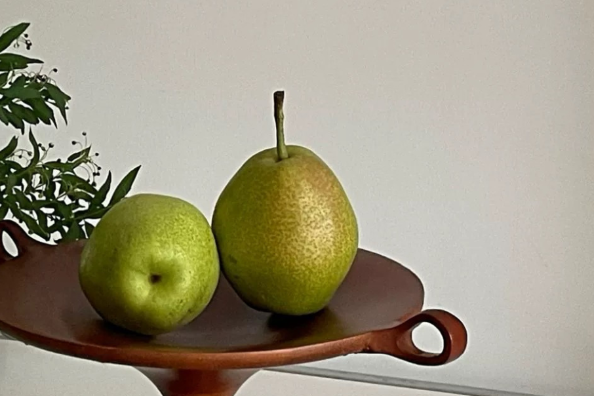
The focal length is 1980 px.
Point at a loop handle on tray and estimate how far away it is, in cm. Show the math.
Position in the image: (408, 347)
Opposite edges: (370, 345), (467, 334)
Span in pixels = sqrt((467 - 370)^2 + (345 - 334)^2) = 98 px
Physical span ≈ 4.8 cm
Distance from the camera = focal length * physical span / span in pixels = 1980 * 4.8 / 98 = 97.0 cm
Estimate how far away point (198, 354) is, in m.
0.951
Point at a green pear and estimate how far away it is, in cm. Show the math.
Position in the image: (284, 229)
Opposite edges: (275, 94), (292, 313)
Span in pixels = sqrt((292 - 275)^2 + (313 - 94)^2) = 220 px
Physical span ≈ 11.2 cm
Distance from the camera = focal length * physical span / span in pixels = 1980 * 11.2 / 220 = 100.8 cm
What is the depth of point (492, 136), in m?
1.298
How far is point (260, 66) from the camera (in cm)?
135.4
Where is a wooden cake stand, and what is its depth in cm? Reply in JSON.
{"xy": [204, 390], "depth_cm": 103.2}
